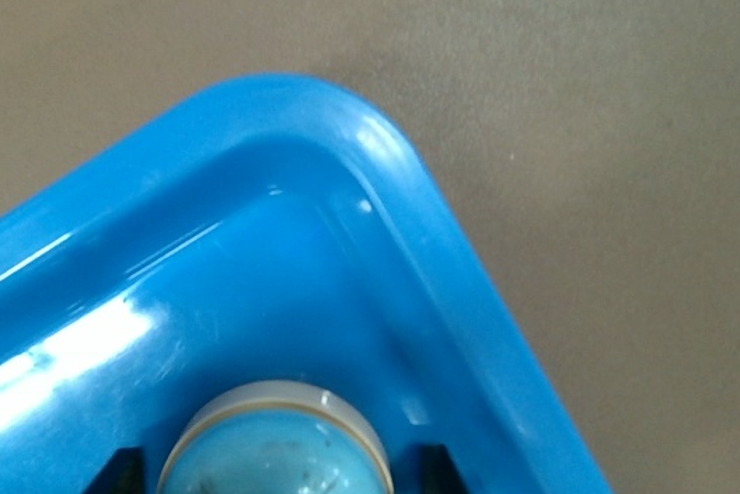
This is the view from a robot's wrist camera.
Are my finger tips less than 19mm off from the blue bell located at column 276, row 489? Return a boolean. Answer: false
